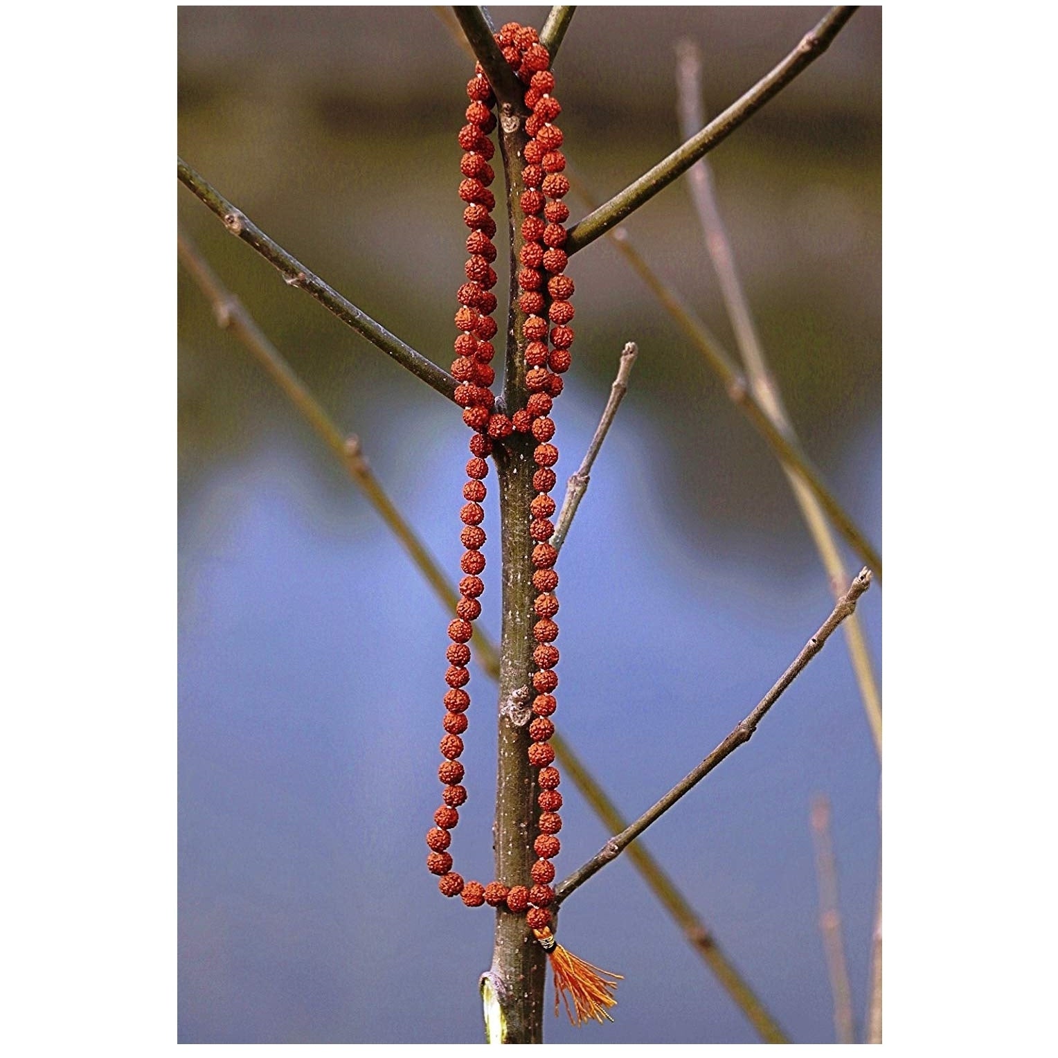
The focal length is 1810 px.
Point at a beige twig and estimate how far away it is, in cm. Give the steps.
Location: (766, 379)
Edge pixels: (681, 46), (877, 749)
Size in pixels = sqrt((877 - 681)^2 + (749 - 46)^2) = 730 px
Actual size ≈ 30.6 cm
Distance from the camera = focal length * actual size / size in pixels = 1810 * 30.6 / 730 = 75.9 cm
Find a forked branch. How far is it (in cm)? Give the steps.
Location: (725, 745)
Edge pixels: (561, 901), (869, 570)
Size in pixels = sqrt((869 - 561)^2 + (901 - 570)^2) = 452 px
Actual size ≈ 13.9 cm
Distance from the camera = focal length * actual size / size in pixels = 1810 * 13.9 / 452 = 55.7 cm
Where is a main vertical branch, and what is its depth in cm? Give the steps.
Location: (514, 659)
Edge pixels: (514, 100), (514, 1040)
Size in pixels = 1040 - 100 = 940 px
Actual size ≈ 29.6 cm
Distance from the camera = focal length * actual size / size in pixels = 1810 * 29.6 / 940 = 57.0 cm
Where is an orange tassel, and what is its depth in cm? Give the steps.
Location: (579, 983)
Edge pixels: (536, 930), (608, 1020)
Size in pixels = sqrt((608 - 536)^2 + (1020 - 930)^2) = 115 px
Actual size ≈ 3.9 cm
Distance from the camera = focal length * actual size / size in pixels = 1810 * 3.9 / 115 = 61.4 cm
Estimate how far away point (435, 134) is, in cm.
87.9
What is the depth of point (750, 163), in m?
0.929
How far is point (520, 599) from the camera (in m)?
0.569
